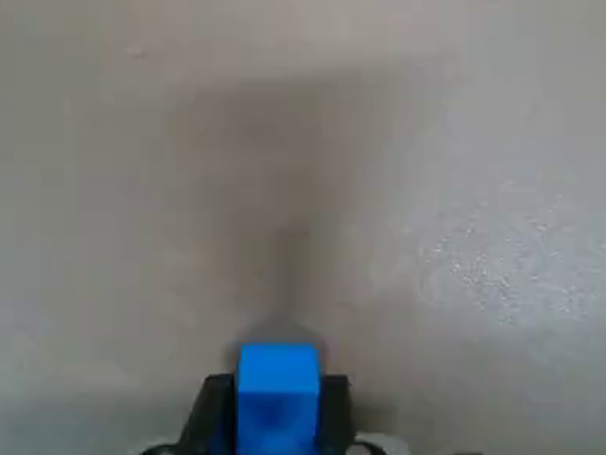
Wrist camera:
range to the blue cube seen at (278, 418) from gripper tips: 0.023 meters
